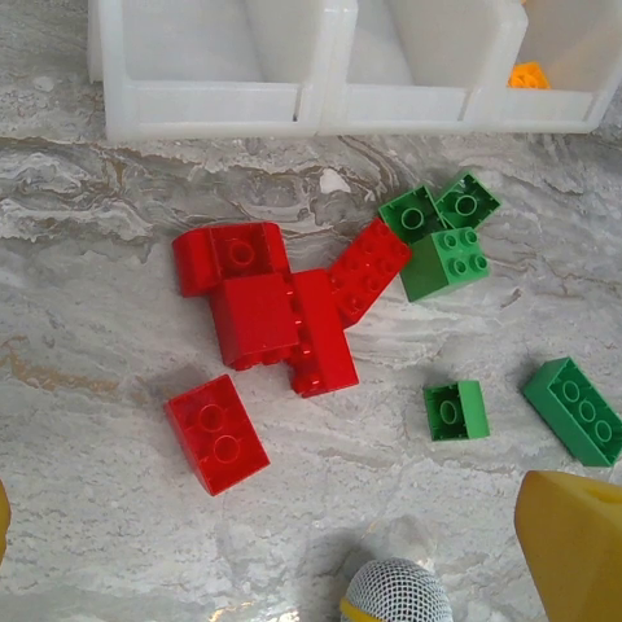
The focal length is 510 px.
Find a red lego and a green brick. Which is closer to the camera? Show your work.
Red lego: at (218, 439), depth ≈ 23.8 cm
Green brick: at (561, 394), depth ≈ 31.1 cm
Comparison: 23.8 < 31.1
Closer to the camera: red lego
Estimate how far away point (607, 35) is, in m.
0.358
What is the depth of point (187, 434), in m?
0.234
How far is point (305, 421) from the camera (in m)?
0.277
